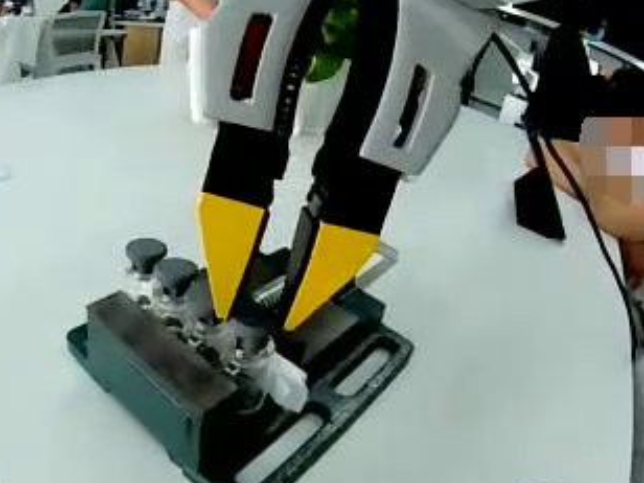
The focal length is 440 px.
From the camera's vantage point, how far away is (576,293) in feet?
1.366

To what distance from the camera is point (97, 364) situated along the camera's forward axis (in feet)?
0.608

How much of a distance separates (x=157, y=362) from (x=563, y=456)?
232 millimetres

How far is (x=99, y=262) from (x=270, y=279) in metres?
0.125

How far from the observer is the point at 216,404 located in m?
0.150

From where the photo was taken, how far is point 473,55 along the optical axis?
128mm

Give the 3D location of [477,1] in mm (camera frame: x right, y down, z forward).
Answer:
(47, -72, 112)

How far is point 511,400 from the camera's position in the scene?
0.250 metres

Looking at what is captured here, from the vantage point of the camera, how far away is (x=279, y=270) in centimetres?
27.1

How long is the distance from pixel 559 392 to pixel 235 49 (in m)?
0.289

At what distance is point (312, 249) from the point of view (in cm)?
15.0

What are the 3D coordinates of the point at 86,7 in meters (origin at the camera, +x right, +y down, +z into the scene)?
(-1.832, -2.047, 2.955)

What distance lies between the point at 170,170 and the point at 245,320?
332 mm

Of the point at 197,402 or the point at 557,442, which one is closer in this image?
the point at 197,402

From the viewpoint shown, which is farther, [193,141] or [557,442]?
[193,141]

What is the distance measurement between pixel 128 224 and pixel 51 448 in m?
0.214

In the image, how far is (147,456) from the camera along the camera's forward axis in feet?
0.537

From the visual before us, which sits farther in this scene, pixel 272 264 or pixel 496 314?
pixel 496 314

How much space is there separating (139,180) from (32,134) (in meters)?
0.238

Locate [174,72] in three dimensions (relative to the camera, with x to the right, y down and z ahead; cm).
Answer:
(-36.4, -45.2, 105.3)

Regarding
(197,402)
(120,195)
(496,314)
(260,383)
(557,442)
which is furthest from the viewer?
(120,195)

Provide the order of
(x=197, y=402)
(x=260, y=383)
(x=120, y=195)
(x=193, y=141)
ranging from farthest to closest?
1. (x=193, y=141)
2. (x=120, y=195)
3. (x=260, y=383)
4. (x=197, y=402)

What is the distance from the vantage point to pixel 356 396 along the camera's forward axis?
218 millimetres
